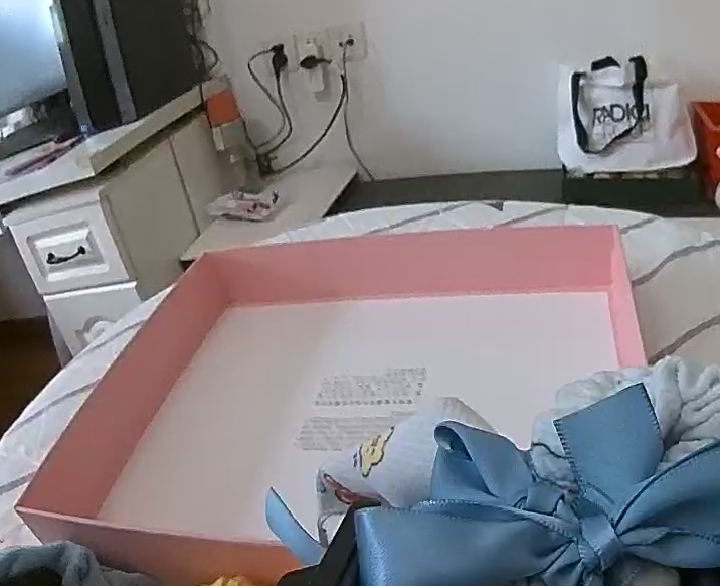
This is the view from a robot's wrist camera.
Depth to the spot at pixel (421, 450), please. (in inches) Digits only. 4.2
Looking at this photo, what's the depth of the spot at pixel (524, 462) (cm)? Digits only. 9.7
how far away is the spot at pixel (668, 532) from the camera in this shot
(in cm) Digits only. 7.9
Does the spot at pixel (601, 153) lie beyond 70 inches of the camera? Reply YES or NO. NO.
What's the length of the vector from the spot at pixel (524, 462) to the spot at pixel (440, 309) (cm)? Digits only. 32.7
